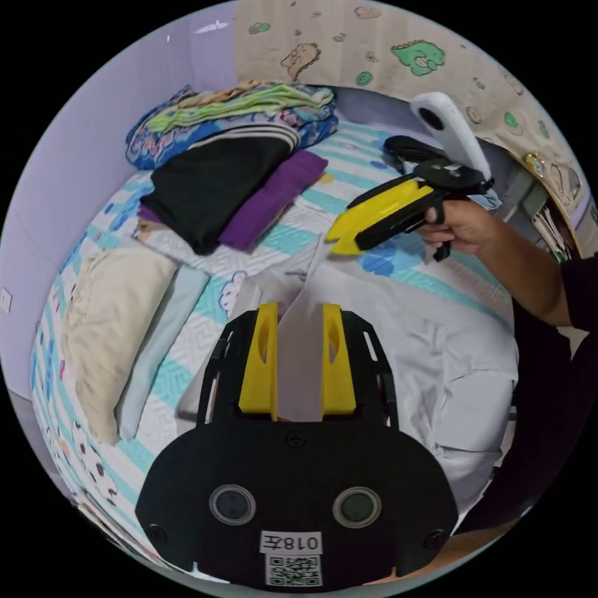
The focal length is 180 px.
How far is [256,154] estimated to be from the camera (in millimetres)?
279

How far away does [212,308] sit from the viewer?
0.831 feet

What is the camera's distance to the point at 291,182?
0.314 meters

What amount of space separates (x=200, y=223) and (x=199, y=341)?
19.0 centimetres

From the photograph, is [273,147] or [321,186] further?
[321,186]

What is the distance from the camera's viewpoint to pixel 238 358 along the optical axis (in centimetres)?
8.1

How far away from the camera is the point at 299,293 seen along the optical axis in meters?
0.241

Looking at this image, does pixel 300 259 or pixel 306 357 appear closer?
pixel 306 357

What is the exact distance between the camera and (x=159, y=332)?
0.719 feet

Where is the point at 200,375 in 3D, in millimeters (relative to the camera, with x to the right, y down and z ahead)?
(-139, 97, 206)

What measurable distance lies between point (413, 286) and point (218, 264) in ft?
1.089

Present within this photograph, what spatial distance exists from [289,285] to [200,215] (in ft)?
0.653

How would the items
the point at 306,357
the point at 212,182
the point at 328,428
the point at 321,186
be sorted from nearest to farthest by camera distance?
1. the point at 328,428
2. the point at 306,357
3. the point at 212,182
4. the point at 321,186

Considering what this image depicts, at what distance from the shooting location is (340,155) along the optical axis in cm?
48.4

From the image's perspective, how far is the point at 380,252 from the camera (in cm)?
29.9

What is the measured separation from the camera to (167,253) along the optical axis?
293 millimetres

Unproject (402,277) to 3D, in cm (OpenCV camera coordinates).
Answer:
(17.5, -4.8, 27.4)

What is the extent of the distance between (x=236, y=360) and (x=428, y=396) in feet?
0.813

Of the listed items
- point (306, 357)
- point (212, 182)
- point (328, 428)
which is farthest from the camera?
point (212, 182)

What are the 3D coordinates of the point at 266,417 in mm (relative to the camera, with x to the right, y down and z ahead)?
(-14, 45, 61)

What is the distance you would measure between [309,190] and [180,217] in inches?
11.75

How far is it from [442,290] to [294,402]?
31.3 centimetres

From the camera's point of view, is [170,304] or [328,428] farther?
[170,304]
